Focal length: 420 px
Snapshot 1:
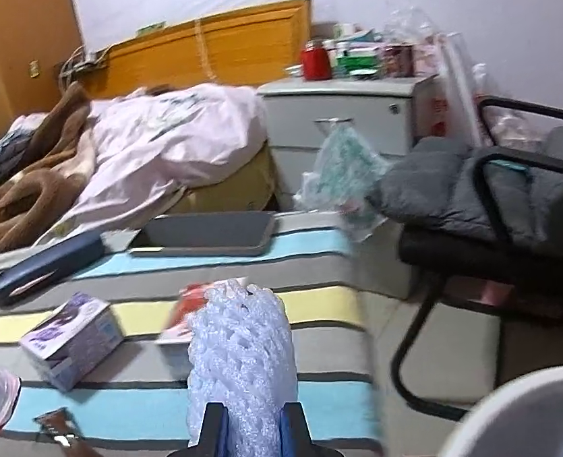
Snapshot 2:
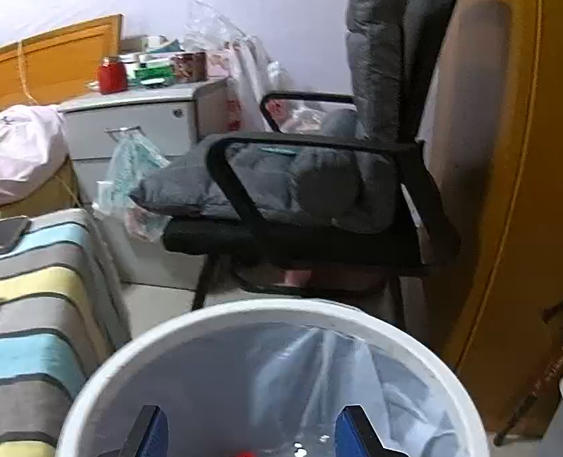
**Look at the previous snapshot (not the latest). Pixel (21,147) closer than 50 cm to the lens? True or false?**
False.

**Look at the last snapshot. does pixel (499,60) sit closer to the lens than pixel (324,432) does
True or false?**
False.

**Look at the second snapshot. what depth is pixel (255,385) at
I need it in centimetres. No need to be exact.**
30 cm.

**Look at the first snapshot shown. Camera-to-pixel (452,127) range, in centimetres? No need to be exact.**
106 cm.

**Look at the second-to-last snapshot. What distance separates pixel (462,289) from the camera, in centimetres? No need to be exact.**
108 cm.

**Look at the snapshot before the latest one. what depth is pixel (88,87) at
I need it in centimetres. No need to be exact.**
194 cm.

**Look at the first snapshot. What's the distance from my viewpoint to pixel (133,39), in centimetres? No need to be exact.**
170 cm.

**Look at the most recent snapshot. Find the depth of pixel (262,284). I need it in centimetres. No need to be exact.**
119 cm.

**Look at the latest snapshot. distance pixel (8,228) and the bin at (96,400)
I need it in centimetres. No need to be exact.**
33 cm.

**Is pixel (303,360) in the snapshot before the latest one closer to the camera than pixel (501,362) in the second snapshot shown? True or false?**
True.

